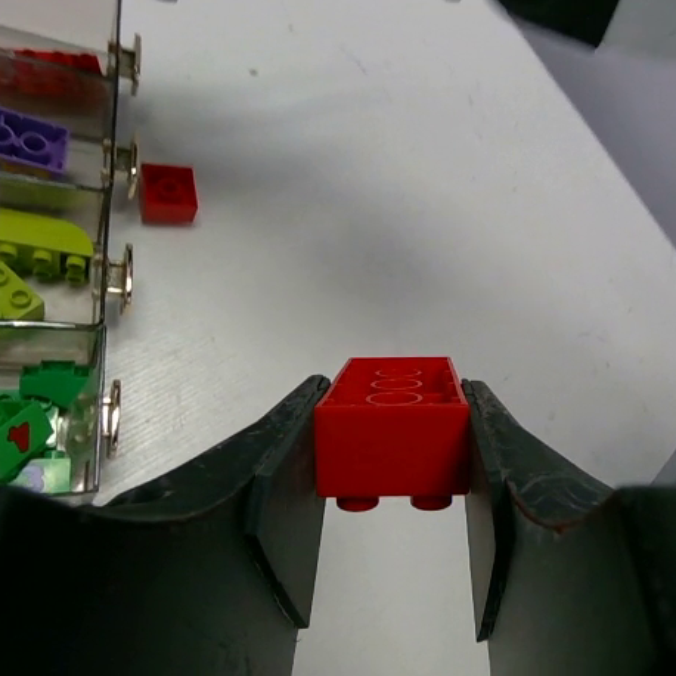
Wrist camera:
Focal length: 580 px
**Question:** checking depth order, the lime-yellow lego @ column 43, row 247 or the red lego @ column 169, row 188 nearer the camera?
**Answer:** I'd say the lime-yellow lego.

**Question:** Is the width of the red lego @ column 169, row 188 above 0.6 inches? Write 1 for yes and 0 for no.
**Answer:** 1

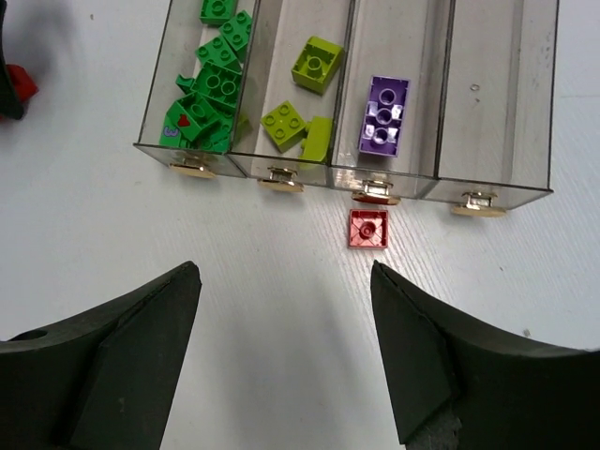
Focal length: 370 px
**Question:** Is the width of the purple lego @ column 382, row 126 above 2 inches? Write 1 for yes and 0 for no.
**Answer:** 0

